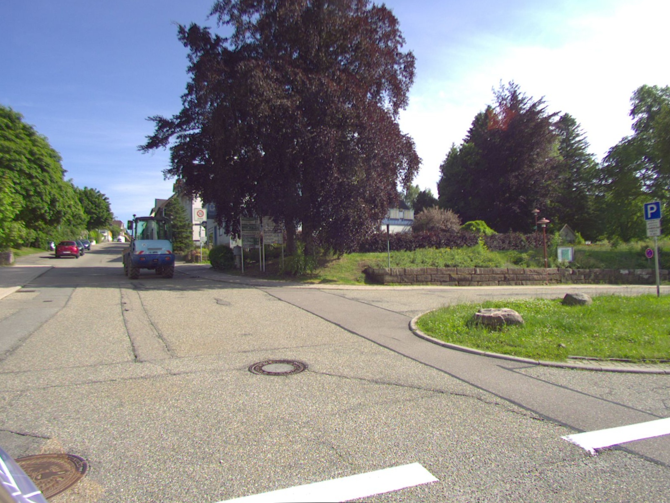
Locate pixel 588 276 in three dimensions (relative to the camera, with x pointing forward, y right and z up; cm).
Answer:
(2524, 1516, -148)

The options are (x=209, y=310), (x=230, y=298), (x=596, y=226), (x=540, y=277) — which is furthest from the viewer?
(x=596, y=226)

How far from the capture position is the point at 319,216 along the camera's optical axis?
18.4 metres

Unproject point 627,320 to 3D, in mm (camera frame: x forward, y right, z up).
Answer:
(8297, 5744, -1313)

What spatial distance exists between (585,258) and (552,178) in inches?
1544

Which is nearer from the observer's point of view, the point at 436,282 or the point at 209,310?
the point at 209,310

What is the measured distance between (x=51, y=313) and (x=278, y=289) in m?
6.80

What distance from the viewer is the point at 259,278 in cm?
1823

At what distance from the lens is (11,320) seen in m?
7.85

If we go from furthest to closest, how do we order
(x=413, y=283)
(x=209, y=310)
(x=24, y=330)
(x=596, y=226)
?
(x=596, y=226), (x=413, y=283), (x=209, y=310), (x=24, y=330)

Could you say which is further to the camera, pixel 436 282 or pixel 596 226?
pixel 596 226

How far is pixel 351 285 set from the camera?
16.7 metres

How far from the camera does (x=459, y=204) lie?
64.6 metres

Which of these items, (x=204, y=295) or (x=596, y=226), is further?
(x=596, y=226)

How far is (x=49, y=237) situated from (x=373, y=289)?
56.0 m

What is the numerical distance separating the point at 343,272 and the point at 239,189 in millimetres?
6504

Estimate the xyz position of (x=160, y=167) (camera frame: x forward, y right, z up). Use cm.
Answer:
(2200, -925, 429)

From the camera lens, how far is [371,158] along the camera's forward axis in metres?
17.0

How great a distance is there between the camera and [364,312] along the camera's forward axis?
31.6 ft

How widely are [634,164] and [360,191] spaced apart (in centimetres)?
5673

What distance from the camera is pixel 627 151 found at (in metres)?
58.9

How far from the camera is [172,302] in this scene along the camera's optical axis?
1086cm

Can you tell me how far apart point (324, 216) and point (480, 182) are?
44763 millimetres
